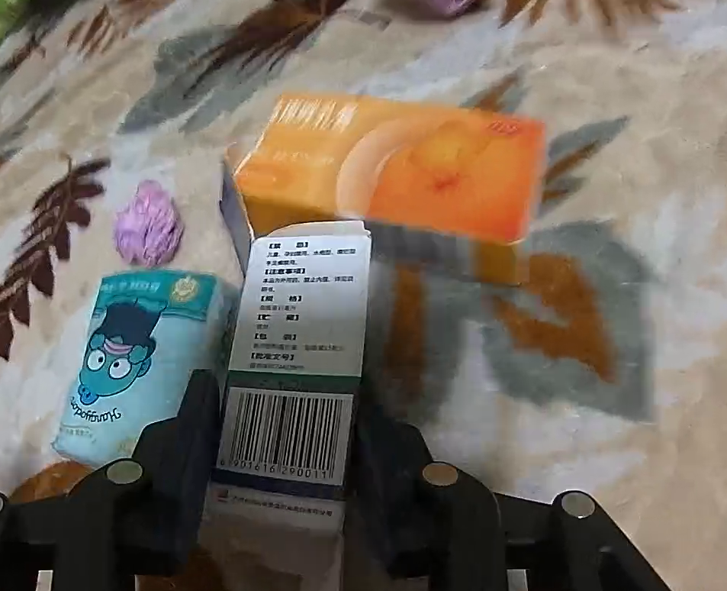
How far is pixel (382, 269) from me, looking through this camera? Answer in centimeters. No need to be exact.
Approx. 15 centimeters
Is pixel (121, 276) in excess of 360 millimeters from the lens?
No
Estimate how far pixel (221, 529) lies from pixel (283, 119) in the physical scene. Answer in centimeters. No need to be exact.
Approx. 14 centimeters
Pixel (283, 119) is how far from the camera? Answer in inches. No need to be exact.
Approx. 6 inches
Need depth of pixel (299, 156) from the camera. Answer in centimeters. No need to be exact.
Approx. 15 centimeters
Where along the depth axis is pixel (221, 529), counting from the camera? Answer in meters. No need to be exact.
Approx. 0.13 meters
